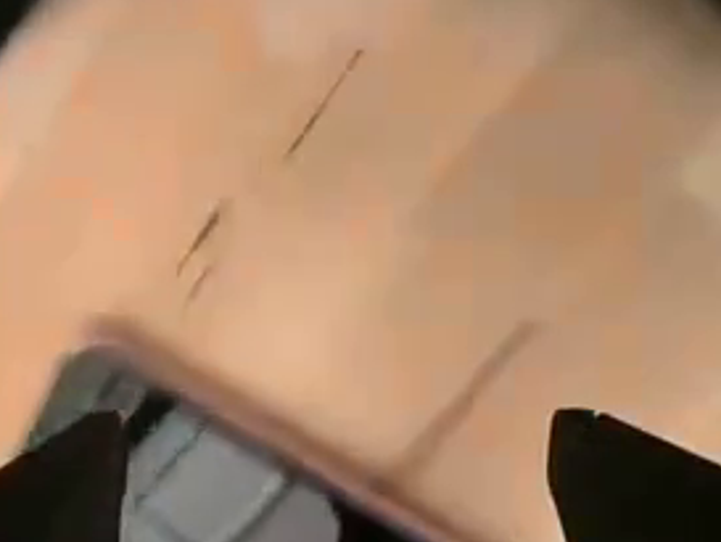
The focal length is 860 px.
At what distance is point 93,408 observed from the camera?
232mm

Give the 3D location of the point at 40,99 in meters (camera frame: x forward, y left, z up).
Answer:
(0.212, 0.082, 0.044)

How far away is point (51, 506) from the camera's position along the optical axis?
0.075m

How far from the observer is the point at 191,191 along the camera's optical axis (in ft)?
0.709

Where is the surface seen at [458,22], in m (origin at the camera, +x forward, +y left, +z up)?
(0.202, -0.022, 0.057)

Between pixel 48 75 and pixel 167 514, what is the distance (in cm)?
12.4

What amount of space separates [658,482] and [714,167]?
13.9 centimetres

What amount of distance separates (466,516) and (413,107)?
4.31 inches

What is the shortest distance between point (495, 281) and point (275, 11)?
84 mm

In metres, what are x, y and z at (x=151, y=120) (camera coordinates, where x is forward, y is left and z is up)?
(0.212, 0.053, 0.038)

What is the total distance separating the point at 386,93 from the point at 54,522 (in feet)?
0.497

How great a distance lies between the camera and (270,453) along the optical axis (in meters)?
0.232

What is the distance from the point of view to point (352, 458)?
23.1cm

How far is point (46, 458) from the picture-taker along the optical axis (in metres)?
0.085

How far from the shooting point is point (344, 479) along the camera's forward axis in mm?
232

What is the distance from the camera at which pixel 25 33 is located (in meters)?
0.209

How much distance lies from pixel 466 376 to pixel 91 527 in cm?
14.8

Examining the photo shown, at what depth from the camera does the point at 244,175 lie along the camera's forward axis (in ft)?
0.703
